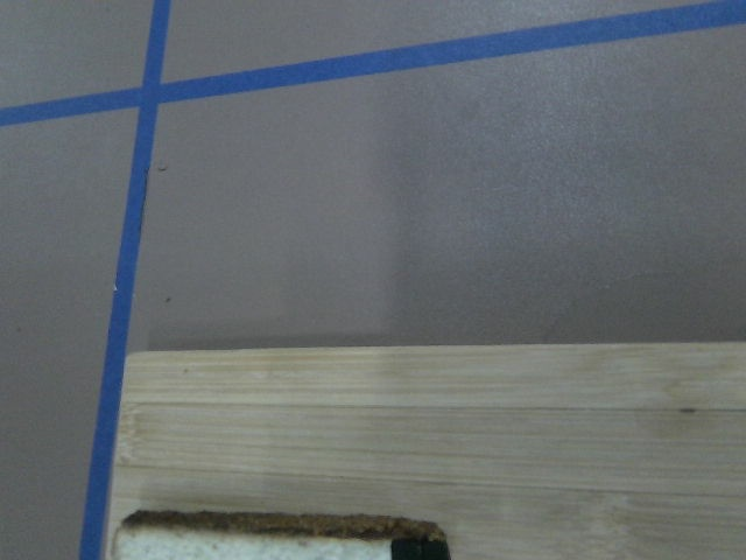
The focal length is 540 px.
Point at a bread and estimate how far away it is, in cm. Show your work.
Position in the image: (152, 536)
Opposite edges: (115, 535), (443, 535)
Apparent size = 443 - 115 = 328 px
Physical size ≈ 10.8 cm
Distance = focal length · physical size / apparent size = 540 · 10.8 / 328 = 17.8 cm
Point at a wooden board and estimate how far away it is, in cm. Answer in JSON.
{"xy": [604, 449], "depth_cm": 15.9}
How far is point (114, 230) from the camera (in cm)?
24.8
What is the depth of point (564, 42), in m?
0.209
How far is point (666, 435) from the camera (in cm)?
15.5
